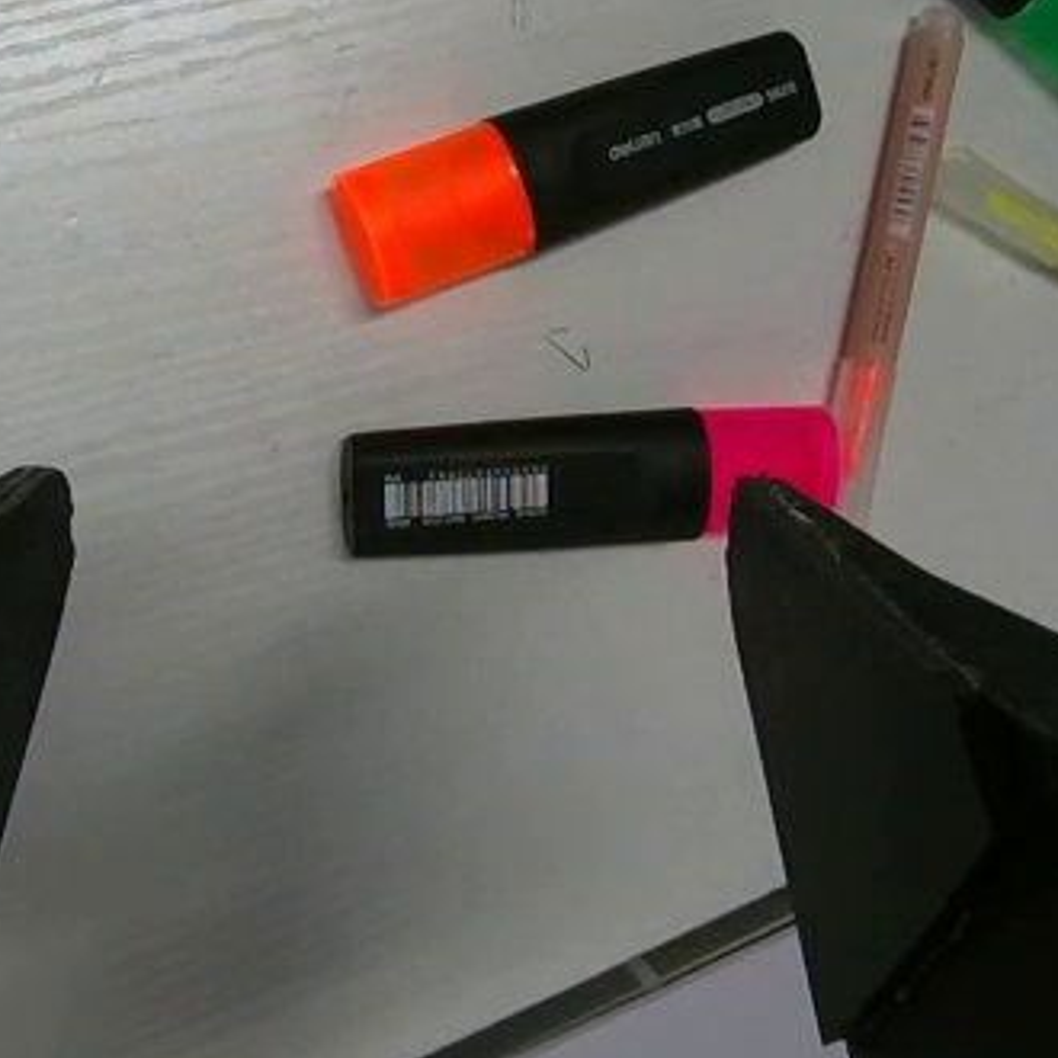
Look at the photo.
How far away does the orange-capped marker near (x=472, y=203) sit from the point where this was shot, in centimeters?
The orange-capped marker near (x=472, y=203) sits about 23.4 cm away.
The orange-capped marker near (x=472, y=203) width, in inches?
1.0 in, roughly.
